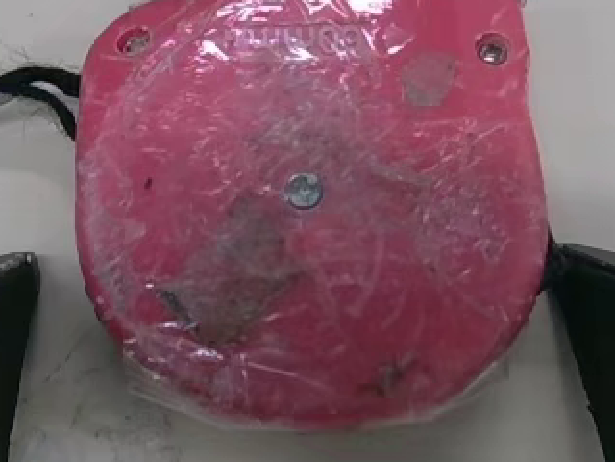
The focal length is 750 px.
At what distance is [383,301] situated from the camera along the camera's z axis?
8.6cm

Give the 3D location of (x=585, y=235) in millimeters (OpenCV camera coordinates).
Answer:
(38, 1, 108)

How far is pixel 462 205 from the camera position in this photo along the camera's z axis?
0.089 m

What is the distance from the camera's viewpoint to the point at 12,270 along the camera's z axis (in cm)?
8.9

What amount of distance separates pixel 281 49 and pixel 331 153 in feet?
0.045

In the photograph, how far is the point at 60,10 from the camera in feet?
0.366

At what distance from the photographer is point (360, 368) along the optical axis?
0.084 metres

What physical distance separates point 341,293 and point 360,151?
1.6cm

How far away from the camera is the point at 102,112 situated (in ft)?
0.281

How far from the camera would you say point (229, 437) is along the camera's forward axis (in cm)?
9.7

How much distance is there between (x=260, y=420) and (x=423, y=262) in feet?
0.083

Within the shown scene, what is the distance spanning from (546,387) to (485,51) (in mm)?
44

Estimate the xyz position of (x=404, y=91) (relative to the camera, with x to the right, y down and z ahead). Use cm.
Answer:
(1.1, -1.6, 8.8)

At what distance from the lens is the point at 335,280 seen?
0.270 feet

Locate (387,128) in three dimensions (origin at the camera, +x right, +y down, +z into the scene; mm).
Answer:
(9, -12, 86)

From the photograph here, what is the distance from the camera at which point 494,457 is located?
0.100m

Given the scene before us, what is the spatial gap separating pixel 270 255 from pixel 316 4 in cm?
3.0
